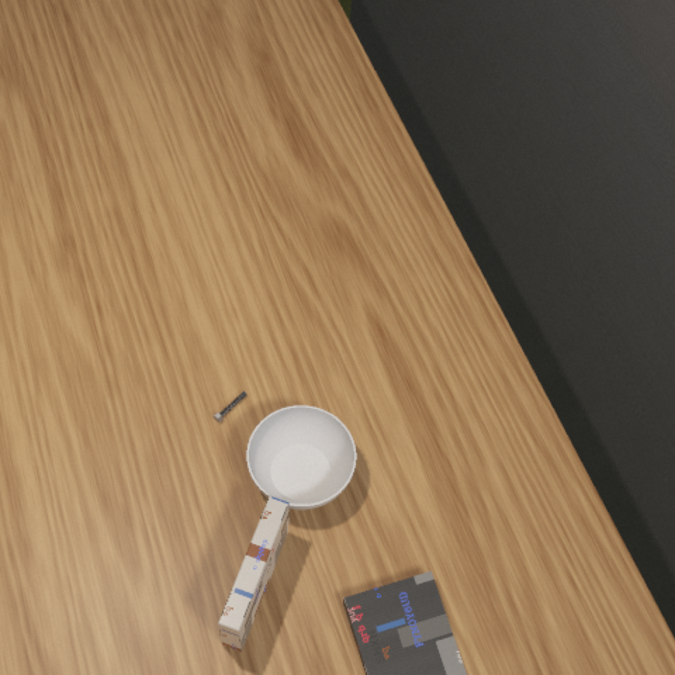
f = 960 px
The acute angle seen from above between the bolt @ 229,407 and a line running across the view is 48°.
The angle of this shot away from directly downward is 31°.
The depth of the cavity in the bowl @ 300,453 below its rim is 4cm.
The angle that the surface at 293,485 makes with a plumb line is 90°.
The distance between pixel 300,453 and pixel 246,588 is 15cm.
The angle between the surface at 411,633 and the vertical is 82°.
